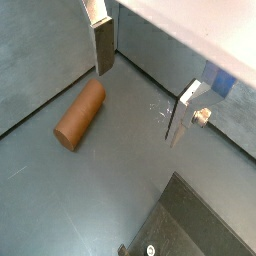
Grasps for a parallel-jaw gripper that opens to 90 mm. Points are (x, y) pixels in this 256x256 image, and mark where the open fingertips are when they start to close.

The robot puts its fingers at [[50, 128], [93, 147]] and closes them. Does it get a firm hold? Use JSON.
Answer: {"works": true}

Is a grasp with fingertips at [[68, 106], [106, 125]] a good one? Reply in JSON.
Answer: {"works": true}

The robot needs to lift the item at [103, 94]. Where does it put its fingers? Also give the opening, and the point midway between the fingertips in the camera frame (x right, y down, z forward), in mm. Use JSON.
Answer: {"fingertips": [[52, 136], [94, 134]], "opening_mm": 73, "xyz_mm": [-89, 8, 269]}

